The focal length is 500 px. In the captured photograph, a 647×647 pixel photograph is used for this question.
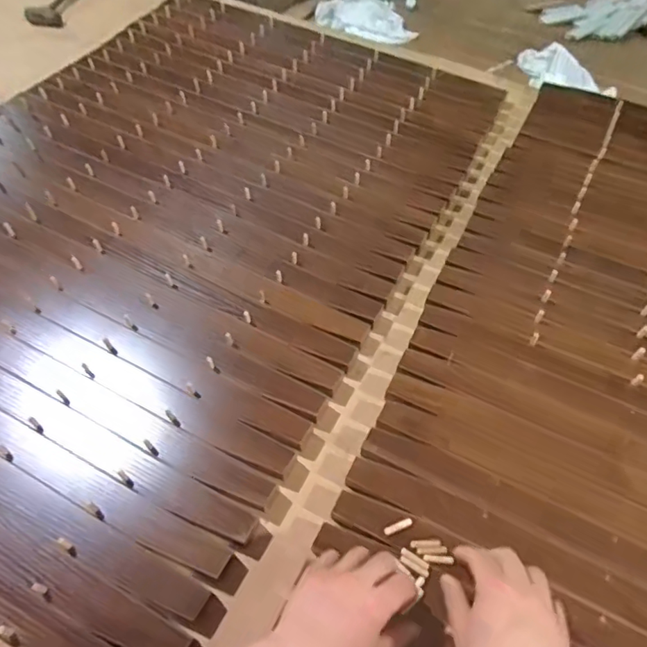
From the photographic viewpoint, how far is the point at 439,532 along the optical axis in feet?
1.663

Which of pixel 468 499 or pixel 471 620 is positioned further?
pixel 468 499

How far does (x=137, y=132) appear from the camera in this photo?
88.9 centimetres

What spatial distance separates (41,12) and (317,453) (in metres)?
1.090

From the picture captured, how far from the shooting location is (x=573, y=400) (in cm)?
59.5

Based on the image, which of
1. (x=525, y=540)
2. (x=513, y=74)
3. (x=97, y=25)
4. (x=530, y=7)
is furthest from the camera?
(x=530, y=7)

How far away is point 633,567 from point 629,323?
30.4 cm

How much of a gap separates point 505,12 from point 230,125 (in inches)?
71.83

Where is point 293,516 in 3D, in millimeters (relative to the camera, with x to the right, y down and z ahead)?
(-31, 206, 537)

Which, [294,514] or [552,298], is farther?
[552,298]

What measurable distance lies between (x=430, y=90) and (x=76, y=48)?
32.47 inches

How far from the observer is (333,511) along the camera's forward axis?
53.4 centimetres

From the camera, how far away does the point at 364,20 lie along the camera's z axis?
1941 mm

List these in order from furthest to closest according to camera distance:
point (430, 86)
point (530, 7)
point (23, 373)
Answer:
1. point (530, 7)
2. point (430, 86)
3. point (23, 373)

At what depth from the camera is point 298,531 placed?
52.4cm

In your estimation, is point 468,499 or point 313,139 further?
point 313,139

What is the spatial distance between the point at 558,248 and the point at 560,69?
1480mm

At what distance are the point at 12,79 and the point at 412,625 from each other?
4.119 feet

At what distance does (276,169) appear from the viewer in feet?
2.680

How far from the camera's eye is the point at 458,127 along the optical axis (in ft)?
3.014

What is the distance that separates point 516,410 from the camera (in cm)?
59.6

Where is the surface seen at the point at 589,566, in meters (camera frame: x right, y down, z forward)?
(0.268, 0.245, 0.492)

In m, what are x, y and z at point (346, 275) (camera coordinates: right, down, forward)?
(0.038, -0.077, 0.811)
